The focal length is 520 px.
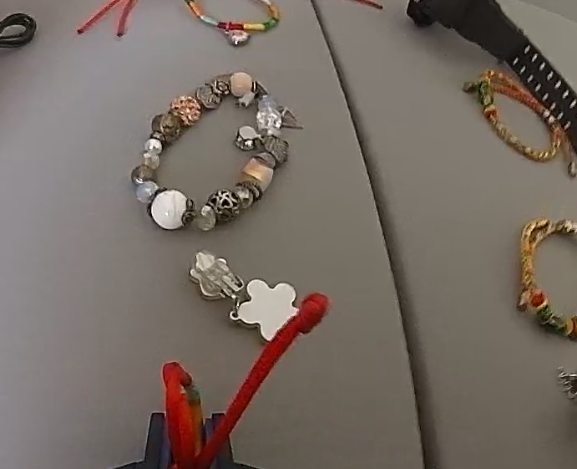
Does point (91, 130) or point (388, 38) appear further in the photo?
point (388, 38)

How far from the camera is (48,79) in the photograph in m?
0.186

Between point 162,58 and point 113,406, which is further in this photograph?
point 162,58

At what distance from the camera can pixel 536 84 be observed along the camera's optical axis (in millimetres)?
260

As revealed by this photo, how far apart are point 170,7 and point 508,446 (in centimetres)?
23.4

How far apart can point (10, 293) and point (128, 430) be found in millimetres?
54

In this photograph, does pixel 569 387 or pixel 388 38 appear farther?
pixel 388 38

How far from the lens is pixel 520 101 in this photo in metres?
0.255

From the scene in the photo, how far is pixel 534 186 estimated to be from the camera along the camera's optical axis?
217 millimetres

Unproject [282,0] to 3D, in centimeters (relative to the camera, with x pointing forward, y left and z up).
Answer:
(25.5, -0.2, 12.5)

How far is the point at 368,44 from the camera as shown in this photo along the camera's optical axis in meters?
0.247

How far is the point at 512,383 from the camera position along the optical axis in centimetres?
15.8

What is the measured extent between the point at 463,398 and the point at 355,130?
4.49 inches

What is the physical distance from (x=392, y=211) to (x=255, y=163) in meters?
0.054

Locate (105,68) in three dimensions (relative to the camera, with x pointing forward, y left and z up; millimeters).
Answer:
(194, 72, 70)

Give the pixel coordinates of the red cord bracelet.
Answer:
(188, 419)

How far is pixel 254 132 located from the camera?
18.3cm

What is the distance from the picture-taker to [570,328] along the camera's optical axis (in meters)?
0.171
